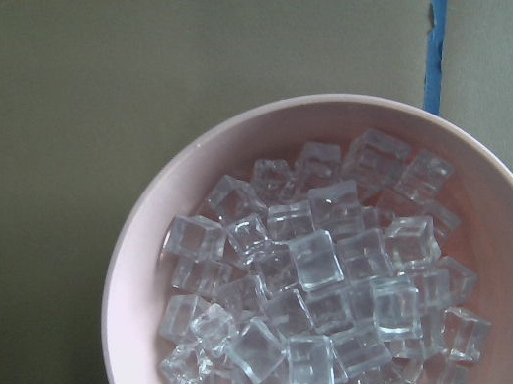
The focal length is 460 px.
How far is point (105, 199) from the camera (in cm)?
29.7
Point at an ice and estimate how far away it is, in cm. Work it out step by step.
Pixel: (313, 256)
Endpoints: (307, 235), (323, 285)
Apparent size = sqrt((323 - 307)^2 + (285 - 235)^2) = 52 px
Actual size ≈ 2.6 cm
Depth = focal length * actual size / apparent size = 460 * 2.6 / 52 = 23.0 cm
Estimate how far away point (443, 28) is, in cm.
28.8
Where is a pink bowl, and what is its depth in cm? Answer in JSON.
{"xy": [502, 241], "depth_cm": 22.2}
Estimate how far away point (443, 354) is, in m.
0.241
